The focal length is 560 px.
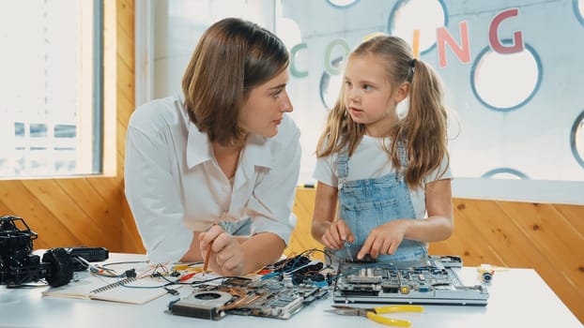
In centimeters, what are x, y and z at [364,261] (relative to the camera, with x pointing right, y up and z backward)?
(17, -23, -129)

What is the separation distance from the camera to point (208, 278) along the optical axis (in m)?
1.13

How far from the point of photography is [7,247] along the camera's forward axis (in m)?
1.01

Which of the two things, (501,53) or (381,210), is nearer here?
(381,210)

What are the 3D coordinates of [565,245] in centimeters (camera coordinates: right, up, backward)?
(100, -30, -203)

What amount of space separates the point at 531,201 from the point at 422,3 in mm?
972

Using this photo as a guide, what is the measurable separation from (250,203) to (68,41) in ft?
7.05

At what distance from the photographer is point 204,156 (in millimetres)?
1371

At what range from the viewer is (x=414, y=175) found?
4.79ft

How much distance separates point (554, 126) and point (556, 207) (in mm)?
317

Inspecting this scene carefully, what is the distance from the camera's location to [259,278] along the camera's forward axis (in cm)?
110

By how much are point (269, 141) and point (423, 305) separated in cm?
68

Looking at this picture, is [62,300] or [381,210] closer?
[62,300]

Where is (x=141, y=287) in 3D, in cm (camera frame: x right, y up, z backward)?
(-28, -23, -105)

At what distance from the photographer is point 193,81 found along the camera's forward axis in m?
1.37

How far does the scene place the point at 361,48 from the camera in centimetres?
158

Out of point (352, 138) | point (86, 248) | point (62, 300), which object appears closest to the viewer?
point (62, 300)

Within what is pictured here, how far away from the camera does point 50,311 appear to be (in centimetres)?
91

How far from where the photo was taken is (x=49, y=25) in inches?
119

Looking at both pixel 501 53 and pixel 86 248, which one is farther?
pixel 501 53

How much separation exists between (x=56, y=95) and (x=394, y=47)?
2.17 meters

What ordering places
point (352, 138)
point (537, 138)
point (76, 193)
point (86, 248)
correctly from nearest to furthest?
point (86, 248) < point (352, 138) < point (537, 138) < point (76, 193)

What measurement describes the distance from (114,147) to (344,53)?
4.84 ft
